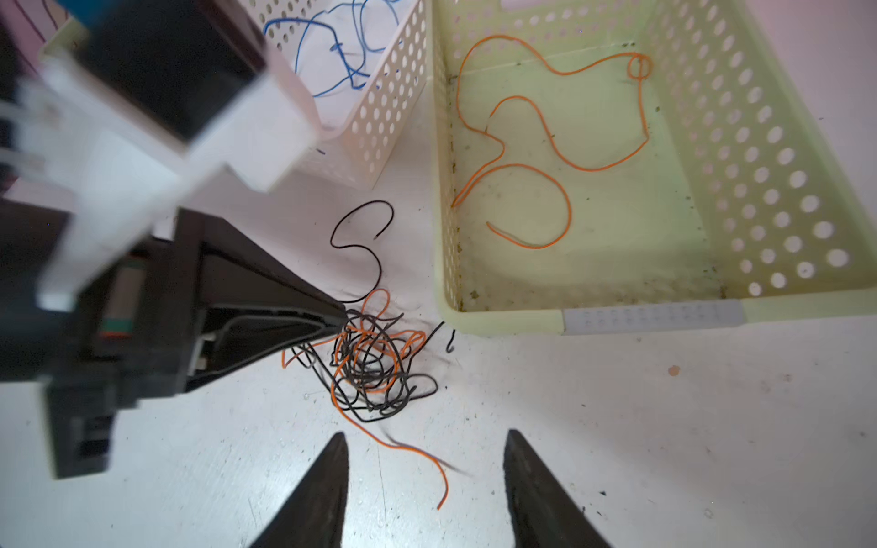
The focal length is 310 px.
What lateral offset do the fingertips have to make up to be aligned with the yellow-green basket at column 759, row 142? Answer in cm. Use a full sentence.
Answer:
Laterally, the yellow-green basket at column 759, row 142 lies away from the gripper tips by 21.3 cm right.
gripper pushed 10 cm where it points... still short of the white basket at column 384, row 119? Reply YES or NO.
Answer:
YES
My fingers vs the white basket at column 384, row 119: how far apart, left to right? Answer in cm. Use a full sentence.
Answer:
For the fingers to line up with the white basket at column 384, row 119, the hand should shift 3.0 cm left.
Along the tool's pointing axis, how far past the tip is the yellow-green basket at column 759, row 142? Answer in cm. Use a full sentence.
Answer:
Only counting the approach direction, the yellow-green basket at column 759, row 142 is forward of the fingertip plane by 14.0 cm.
